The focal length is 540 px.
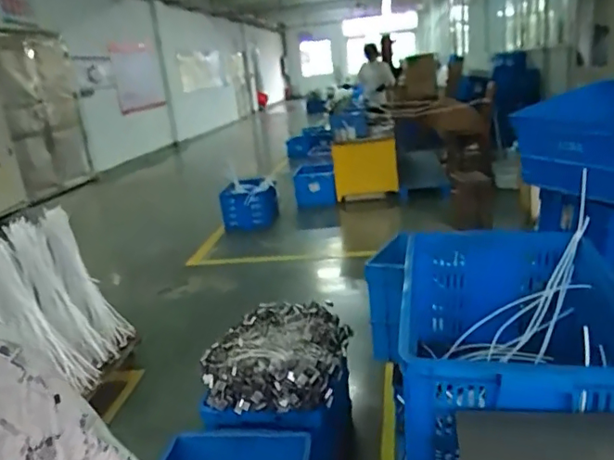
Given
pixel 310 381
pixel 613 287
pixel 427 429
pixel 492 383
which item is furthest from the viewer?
pixel 310 381

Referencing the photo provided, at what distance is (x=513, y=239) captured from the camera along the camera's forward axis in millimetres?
1518

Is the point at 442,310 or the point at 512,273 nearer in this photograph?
the point at 512,273

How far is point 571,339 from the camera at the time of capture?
144.4cm

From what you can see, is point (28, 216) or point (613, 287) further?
point (28, 216)

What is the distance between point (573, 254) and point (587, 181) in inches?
14.15

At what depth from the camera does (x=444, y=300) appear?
1.64 meters

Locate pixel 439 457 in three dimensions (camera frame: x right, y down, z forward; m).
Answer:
(0.254, 0.437, 1.028)

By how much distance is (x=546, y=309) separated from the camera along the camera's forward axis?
150.8cm

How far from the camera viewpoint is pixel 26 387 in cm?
22.1

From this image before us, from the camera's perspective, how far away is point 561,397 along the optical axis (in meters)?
0.88

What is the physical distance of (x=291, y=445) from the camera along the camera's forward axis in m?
1.64

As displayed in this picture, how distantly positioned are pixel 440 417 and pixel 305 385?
0.74m

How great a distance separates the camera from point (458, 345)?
5.409ft

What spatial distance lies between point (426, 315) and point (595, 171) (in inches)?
27.73

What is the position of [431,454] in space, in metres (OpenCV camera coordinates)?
(0.240, 0.433, 1.031)

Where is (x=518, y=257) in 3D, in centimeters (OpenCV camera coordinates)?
(63.1, 8.2, 160.2)

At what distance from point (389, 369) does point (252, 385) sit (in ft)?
2.18

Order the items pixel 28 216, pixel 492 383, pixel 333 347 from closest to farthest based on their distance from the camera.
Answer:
1. pixel 492 383
2. pixel 333 347
3. pixel 28 216

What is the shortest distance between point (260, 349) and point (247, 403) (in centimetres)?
20.4

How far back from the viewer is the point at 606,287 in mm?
1321

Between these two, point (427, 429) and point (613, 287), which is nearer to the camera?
point (427, 429)

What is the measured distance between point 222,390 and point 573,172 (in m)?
1.35
